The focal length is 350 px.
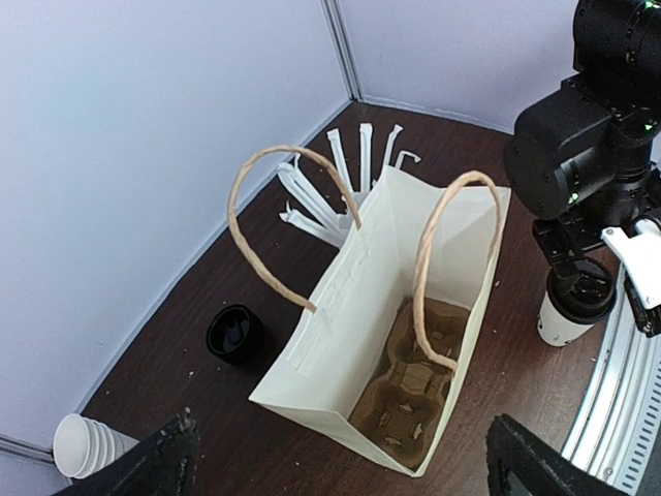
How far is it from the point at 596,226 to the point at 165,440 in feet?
1.029

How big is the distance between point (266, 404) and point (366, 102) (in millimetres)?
834

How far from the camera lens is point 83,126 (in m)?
0.418

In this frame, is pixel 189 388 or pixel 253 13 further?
pixel 253 13

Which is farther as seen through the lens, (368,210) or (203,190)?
(203,190)

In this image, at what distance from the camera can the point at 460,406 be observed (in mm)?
398

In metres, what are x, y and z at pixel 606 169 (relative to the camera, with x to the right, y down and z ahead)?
(0.170, -0.056, 0.171)

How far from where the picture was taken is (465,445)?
0.368 m

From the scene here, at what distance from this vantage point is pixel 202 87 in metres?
0.565

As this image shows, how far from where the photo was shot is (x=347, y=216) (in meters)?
0.470

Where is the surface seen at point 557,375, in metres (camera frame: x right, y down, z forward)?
(0.288, 0.155, 0.381)

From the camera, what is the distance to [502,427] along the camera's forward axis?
0.084 m

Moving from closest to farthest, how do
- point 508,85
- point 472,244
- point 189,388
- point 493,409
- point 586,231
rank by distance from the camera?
point 586,231 → point 472,244 → point 493,409 → point 189,388 → point 508,85

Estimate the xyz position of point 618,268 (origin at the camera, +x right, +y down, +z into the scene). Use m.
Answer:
(0.443, 0.015, 0.431)

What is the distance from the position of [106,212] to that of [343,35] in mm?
688

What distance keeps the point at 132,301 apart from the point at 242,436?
1.173 ft

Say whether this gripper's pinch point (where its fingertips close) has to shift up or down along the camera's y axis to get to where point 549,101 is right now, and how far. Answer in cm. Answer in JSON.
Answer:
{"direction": "up", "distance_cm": 14.7}

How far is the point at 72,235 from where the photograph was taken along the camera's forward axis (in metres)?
0.465

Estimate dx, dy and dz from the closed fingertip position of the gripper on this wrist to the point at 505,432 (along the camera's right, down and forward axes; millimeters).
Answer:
(45, -5, -12)

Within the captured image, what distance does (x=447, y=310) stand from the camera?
43.1 cm

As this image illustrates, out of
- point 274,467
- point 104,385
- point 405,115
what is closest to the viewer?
point 274,467

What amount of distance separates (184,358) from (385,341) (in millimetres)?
350

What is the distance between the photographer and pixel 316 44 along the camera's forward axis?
28.98 inches

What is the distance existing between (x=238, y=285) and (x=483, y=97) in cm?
66.0

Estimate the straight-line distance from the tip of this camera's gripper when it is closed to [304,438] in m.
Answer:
0.384

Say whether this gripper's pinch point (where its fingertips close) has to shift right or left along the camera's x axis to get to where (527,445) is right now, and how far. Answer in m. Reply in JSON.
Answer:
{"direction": "right", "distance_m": 0.046}

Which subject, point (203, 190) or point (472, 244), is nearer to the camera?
point (472, 244)
